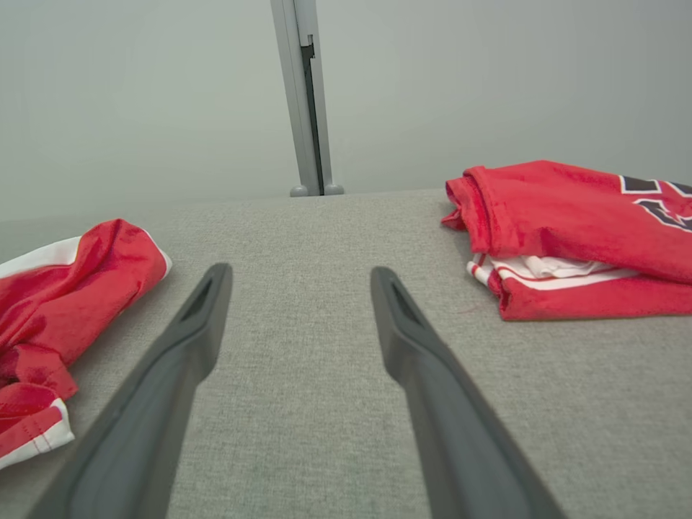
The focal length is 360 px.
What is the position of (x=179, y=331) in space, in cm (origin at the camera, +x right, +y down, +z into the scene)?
(-3.8, 1.6, 7.7)

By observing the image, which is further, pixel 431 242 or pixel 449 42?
pixel 449 42

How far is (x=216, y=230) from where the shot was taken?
1.175ft

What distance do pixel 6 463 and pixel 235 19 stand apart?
618 mm

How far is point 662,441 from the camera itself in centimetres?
17.6

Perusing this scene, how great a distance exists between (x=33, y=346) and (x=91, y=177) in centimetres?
68.1

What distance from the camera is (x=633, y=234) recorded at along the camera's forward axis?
256 millimetres

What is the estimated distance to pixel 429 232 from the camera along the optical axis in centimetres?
32.6

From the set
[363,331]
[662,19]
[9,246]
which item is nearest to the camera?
[363,331]

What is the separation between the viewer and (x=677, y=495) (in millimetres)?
157

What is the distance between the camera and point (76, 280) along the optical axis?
0.23 metres

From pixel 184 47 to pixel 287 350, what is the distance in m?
0.58

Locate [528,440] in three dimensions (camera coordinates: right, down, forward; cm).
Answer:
(8.7, 8.7, 17.8)

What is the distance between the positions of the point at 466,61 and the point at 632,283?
46.0cm

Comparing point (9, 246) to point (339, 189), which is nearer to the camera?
point (9, 246)

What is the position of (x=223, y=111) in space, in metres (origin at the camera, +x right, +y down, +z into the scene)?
(-0.223, -0.272, 0.621)

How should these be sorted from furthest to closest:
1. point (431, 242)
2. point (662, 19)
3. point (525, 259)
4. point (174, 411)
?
point (662, 19) → point (431, 242) → point (525, 259) → point (174, 411)

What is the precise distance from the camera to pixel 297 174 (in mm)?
694

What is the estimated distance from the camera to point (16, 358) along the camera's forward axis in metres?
0.19

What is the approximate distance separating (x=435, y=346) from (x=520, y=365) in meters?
0.16

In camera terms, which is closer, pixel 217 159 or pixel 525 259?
pixel 525 259

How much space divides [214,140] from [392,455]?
2.112 feet

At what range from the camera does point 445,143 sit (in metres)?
0.65
